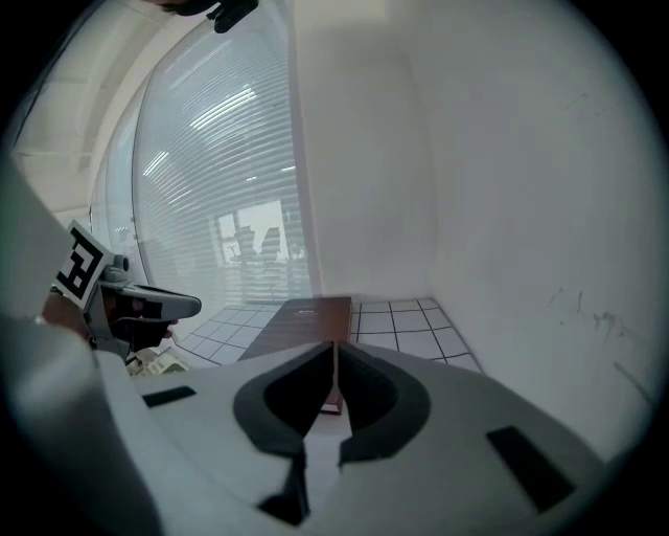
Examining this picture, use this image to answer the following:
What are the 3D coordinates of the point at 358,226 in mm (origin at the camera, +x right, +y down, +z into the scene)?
(50, -86, 333)

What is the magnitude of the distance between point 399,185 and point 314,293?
32.1 centimetres

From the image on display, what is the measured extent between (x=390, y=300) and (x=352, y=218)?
8.36 inches

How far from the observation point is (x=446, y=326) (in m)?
0.244

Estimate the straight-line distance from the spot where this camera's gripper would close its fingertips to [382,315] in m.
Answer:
0.243

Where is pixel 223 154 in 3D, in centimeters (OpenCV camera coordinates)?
(-33.4, -33.5, 35.4)

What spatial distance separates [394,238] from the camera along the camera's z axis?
32.5cm

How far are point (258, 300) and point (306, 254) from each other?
235 mm

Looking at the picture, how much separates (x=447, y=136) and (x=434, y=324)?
338 millimetres

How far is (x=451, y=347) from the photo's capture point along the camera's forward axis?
20.0 centimetres

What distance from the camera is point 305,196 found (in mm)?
336

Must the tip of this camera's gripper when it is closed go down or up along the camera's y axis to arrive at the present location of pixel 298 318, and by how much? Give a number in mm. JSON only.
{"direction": "down", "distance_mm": 58}

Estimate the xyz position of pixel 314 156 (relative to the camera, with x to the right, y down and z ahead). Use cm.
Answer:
(-4.6, -24.3, 30.6)

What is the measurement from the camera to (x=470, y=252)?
0.195 meters

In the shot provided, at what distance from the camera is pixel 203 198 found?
406 mm

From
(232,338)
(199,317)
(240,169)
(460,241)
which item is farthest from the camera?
(199,317)

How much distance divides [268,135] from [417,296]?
55.7cm

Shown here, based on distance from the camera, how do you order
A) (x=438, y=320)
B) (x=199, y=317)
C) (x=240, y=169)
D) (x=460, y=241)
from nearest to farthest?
(x=460, y=241) → (x=438, y=320) → (x=240, y=169) → (x=199, y=317)

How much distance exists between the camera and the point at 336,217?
336 millimetres

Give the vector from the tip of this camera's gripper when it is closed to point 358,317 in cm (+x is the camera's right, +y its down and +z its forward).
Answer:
(5.6, 5.6, 21.9)

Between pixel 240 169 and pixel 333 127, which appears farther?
pixel 240 169

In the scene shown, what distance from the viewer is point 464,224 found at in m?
0.203

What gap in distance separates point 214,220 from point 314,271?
1.216ft

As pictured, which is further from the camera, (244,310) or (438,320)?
(244,310)

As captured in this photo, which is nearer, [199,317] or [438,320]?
[438,320]

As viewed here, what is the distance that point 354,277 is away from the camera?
36.4 centimetres

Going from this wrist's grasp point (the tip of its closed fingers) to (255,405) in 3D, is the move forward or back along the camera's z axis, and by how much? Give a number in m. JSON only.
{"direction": "back", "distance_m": 0.062}
